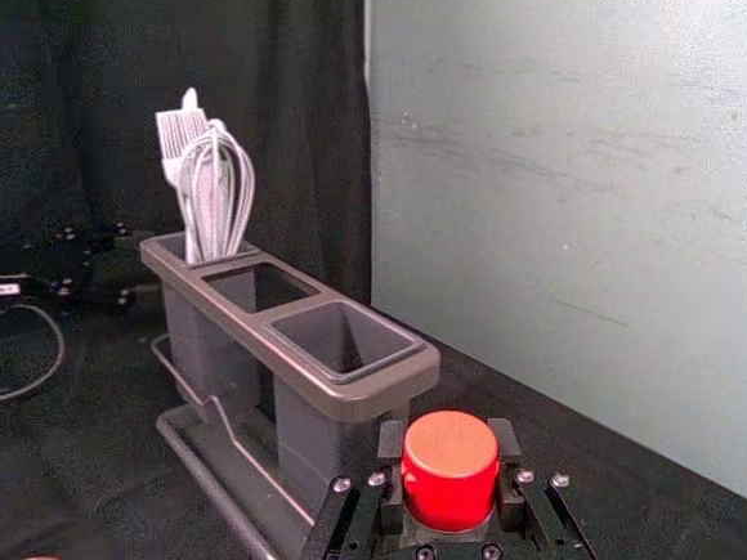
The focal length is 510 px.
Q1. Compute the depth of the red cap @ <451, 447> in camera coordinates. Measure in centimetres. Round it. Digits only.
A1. 14

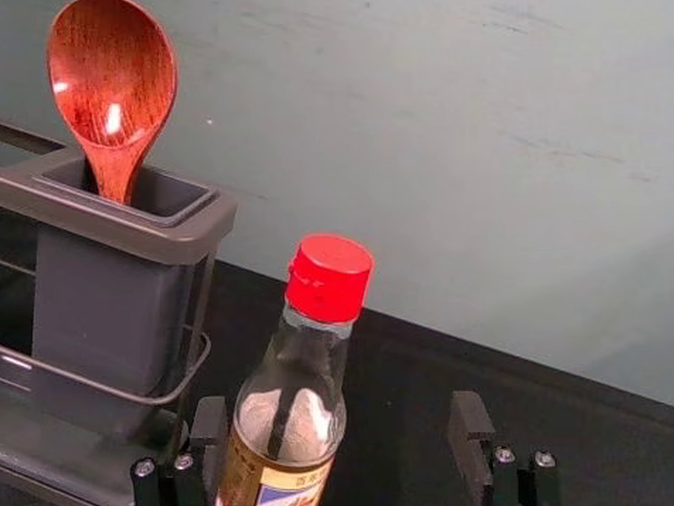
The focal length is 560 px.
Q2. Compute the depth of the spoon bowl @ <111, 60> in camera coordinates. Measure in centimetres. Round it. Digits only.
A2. 25

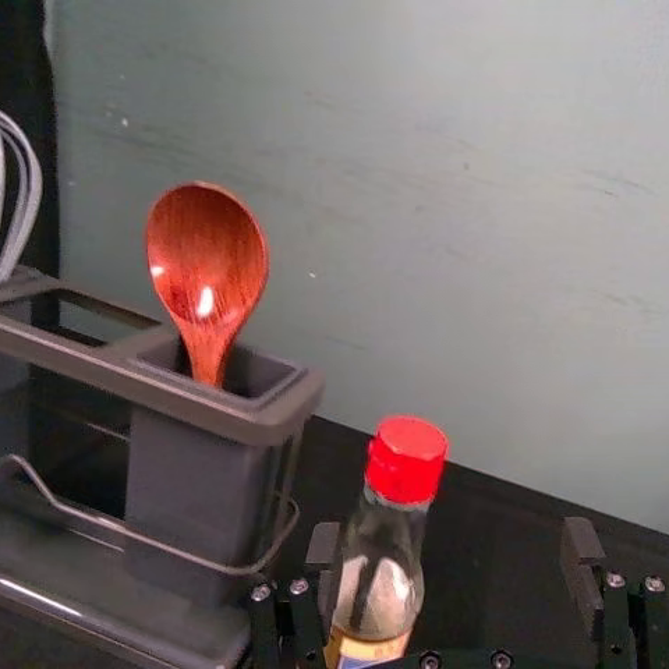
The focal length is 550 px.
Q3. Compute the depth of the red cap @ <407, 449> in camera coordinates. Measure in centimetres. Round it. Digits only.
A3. 21

